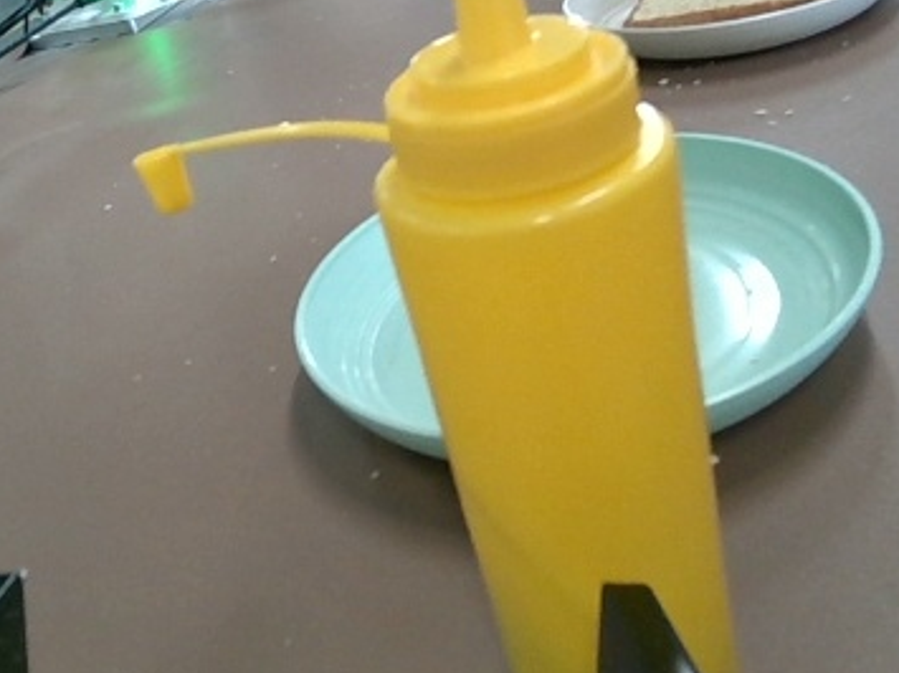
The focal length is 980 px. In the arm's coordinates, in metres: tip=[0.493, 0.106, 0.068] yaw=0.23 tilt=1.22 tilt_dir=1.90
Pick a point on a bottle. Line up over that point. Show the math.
Bottle: pixel (528, 198)
Spot straight below the gripper: below the picture
Gap right in the picture ≈ 0.049 m
Gap up in the picture ≈ 0.006 m
Picture right, in the arm's axes = (cos(yaw), sin(yaw)) = (cos(0.23), sin(0.23)) = (0.974, 0.228)
Picture up, in the arm's axes = (-sin(yaw), cos(yaw)) = (-0.228, 0.974)
Move = gap right × picture right + gap up × picture up = 0.049 × (0.974, 0.228) + 0.006 × (-0.228, 0.974) = (0.046, 0.017) m
Goal = tip + move = (0.493, 0.106) + (0.046, 0.017) = (0.539, 0.123) m
Distance to move = √(0.046² + 0.017²) = 0.049 m
Lined up before moving (within 0.02 m)? 0.049 ≥ 0.02, so no
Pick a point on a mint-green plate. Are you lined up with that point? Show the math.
Mint-green plate: pixel (781, 231)
Spot straight below the gripper: below the picture
Gap right in the picture ≈ 0.141 m
Gap up in the picture ≈ 0.193 m
Picture right, in the arm's axes = (cos(yaw), sin(yaw)) = (cos(0.23), sin(0.23)) = (0.974, 0.228)
Picture up, in the arm's axes = (-sin(yaw), cos(yaw)) = (-0.228, 0.974)
Move = gap right × picture right + gap up × picture up = 0.141 × (0.974, 0.228) + 0.193 × (-0.228, 0.974) = (0.093, 0.220) m
Goal = tip + move = (0.493, 0.106) + (0.093, 0.220) = (0.586, 0.326) m
Distance to move = √(0.093² + 0.220²) = 0.239 m
Lined up (within 0.02 m)? 0.239 ≥ 0.02, so no
